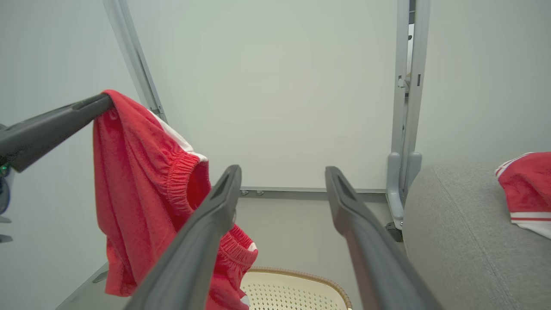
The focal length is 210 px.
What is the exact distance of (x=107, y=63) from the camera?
2.324 feet

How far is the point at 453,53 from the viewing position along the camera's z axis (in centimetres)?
59.1

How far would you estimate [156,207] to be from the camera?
0.556 ft

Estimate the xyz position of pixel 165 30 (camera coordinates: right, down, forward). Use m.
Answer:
(-0.419, -0.479, 0.803)

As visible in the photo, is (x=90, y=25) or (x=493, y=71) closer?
(x=493, y=71)

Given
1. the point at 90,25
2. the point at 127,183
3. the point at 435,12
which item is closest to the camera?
the point at 127,183

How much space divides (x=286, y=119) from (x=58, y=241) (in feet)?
2.65

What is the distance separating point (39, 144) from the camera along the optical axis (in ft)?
0.41

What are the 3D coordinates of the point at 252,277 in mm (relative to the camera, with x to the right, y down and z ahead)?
(-52, 303, 512)

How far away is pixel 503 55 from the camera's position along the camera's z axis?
557 mm

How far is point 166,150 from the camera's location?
17.5 cm

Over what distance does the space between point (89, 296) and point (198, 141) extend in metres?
0.68

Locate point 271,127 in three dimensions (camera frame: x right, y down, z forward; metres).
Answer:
(-0.011, -0.105, 0.853)

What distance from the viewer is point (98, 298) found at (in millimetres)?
674

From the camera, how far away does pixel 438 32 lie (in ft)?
1.92

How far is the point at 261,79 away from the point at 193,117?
1.194ft

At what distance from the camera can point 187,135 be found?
982mm

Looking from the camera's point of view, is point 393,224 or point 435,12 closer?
point 435,12

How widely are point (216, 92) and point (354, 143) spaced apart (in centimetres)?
57.6

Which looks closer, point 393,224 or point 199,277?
point 199,277

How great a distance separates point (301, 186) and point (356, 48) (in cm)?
56.2

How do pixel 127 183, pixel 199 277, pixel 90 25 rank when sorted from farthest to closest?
pixel 90 25
pixel 127 183
pixel 199 277

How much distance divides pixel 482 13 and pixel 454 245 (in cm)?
63.9
